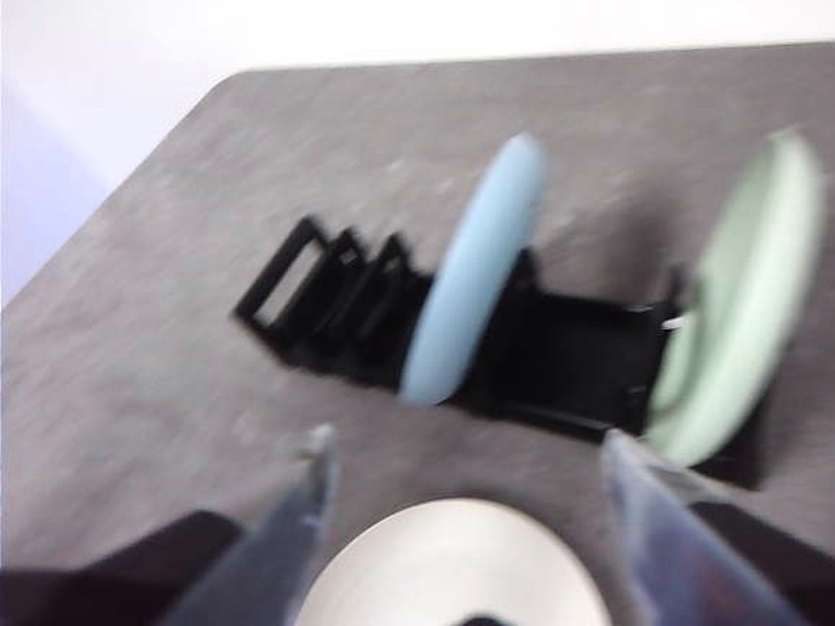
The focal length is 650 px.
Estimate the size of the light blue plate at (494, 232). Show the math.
Physical size ≈ 17.7 cm
Edge pixels: (414, 403), (536, 141)
Apparent size = √((536 − 414)² + (403 − 141)²) = 289 px
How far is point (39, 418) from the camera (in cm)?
64.9
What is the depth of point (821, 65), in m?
0.61
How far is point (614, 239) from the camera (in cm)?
55.7
